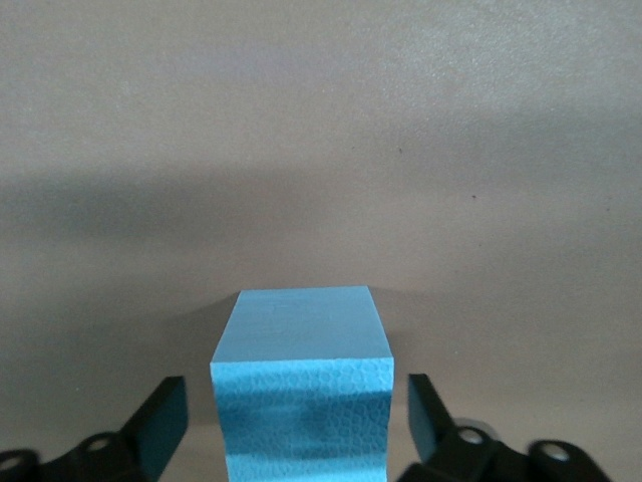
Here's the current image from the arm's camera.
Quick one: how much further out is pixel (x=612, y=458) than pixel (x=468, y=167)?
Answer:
roughly 45 millimeters
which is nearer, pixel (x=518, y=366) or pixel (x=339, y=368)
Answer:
pixel (x=339, y=368)
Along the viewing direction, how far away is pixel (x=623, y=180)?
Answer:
roughly 171 millimeters
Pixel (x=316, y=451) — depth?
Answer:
roughly 130 millimeters
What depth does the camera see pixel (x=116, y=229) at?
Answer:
roughly 171 millimeters
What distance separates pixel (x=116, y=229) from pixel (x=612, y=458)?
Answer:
roughly 284 millimeters
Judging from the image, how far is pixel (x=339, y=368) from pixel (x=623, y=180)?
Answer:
roughly 154 millimeters
